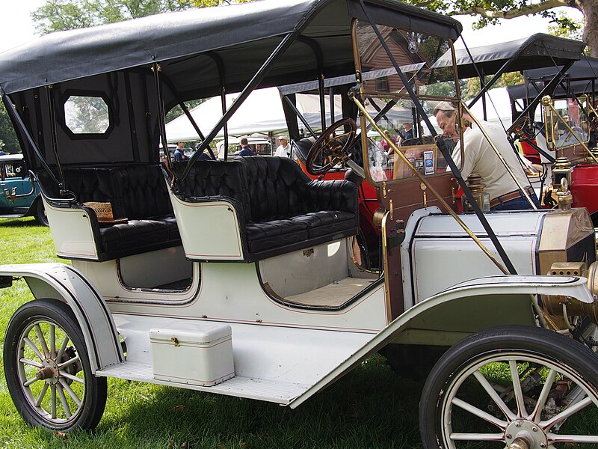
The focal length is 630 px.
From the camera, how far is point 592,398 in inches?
81.2

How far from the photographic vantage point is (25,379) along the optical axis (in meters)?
3.64

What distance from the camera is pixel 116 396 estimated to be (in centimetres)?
395

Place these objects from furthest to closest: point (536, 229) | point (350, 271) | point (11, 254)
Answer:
point (11, 254), point (350, 271), point (536, 229)

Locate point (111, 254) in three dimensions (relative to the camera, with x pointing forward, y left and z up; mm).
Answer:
(3785, 1121, -177)

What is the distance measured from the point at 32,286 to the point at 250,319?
1353 mm

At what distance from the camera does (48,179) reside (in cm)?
396

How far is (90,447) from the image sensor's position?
316 centimetres

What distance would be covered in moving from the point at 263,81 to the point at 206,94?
1.52ft

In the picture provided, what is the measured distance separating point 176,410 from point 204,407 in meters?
0.16

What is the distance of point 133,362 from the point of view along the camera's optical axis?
11.1ft

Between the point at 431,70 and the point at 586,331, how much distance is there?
1.54 meters

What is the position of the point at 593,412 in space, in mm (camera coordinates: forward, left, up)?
(3240, -1508, -964)

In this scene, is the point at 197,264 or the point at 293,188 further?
the point at 293,188

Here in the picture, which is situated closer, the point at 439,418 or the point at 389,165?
the point at 439,418

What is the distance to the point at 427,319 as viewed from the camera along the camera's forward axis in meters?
2.76

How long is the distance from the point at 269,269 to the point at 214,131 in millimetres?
863

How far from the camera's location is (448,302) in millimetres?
2504

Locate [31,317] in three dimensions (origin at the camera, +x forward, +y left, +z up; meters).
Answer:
(3.52, 1.49, -0.52)

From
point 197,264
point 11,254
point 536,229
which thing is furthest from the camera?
point 11,254

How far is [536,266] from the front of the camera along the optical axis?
8.74 ft

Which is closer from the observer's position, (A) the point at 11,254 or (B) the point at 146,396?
(B) the point at 146,396

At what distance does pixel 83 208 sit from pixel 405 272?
6.42 feet
